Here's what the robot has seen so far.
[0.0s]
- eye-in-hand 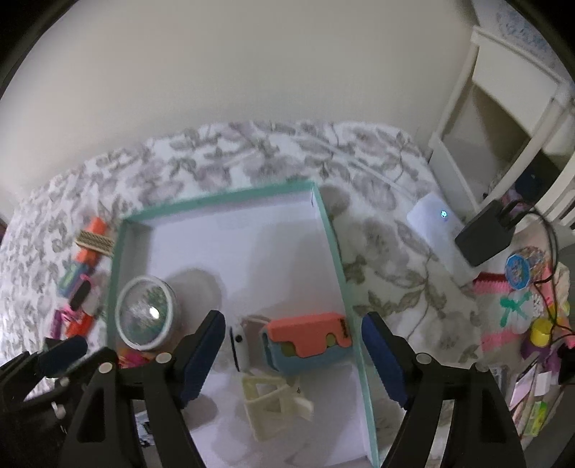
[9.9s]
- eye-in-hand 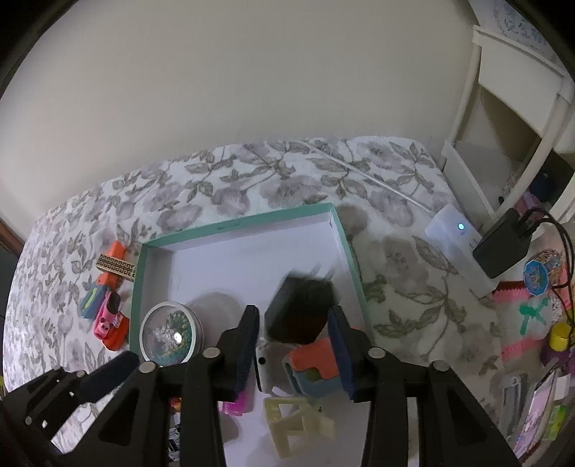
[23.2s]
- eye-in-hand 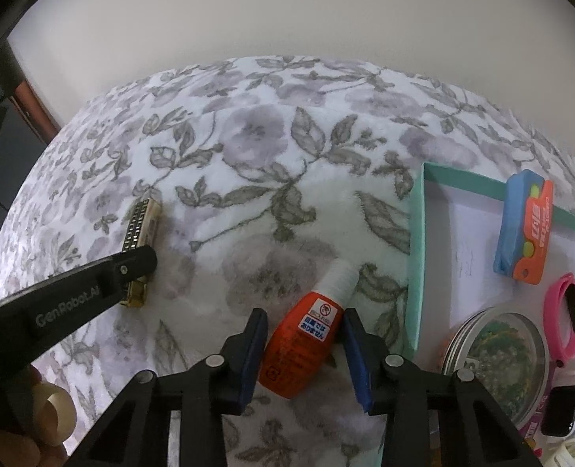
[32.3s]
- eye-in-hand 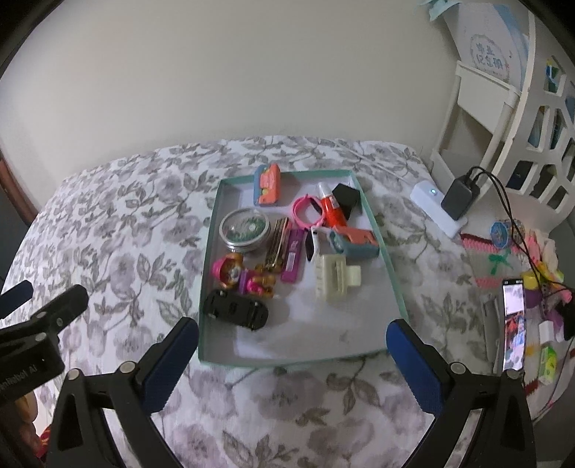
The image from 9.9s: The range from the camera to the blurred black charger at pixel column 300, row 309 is fourteen centimetres.
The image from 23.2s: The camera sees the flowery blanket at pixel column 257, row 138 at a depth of nineteen centimetres.
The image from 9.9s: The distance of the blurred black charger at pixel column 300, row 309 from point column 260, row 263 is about ten centimetres.
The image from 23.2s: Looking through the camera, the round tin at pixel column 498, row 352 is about seven centimetres away.
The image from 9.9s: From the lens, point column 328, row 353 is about fifteen centimetres away.
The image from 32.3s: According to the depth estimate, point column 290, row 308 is twenty-six centimetres from the camera.
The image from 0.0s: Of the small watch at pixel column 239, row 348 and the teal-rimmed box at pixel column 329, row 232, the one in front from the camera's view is the small watch.
